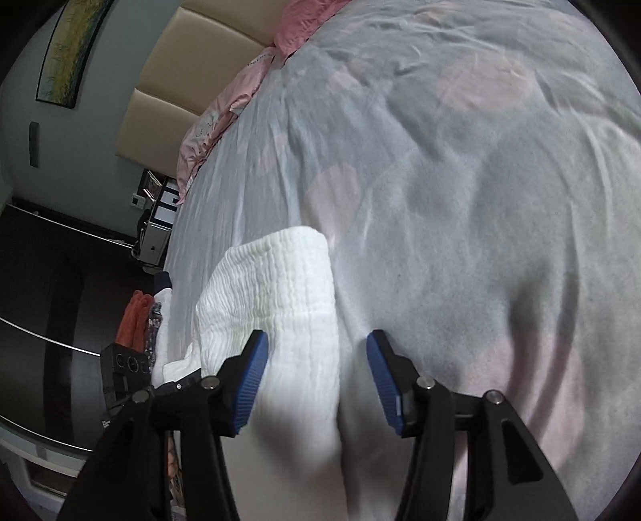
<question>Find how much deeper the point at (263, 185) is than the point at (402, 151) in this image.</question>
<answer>6.0 in.</answer>
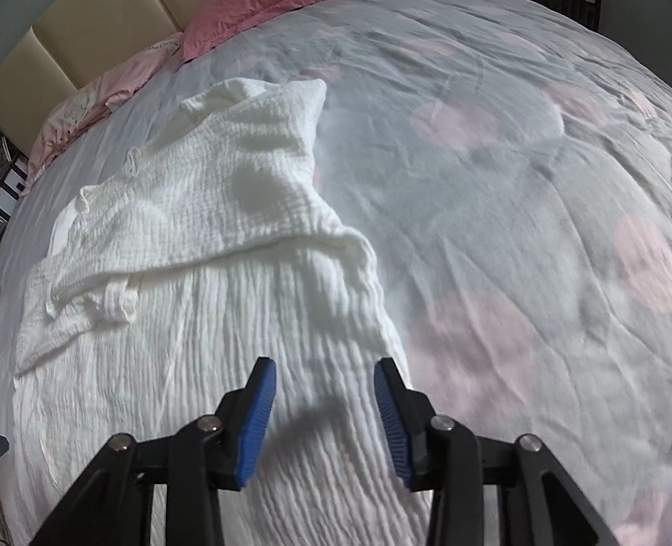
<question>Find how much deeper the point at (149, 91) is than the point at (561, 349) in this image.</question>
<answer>16.1 in.</answer>
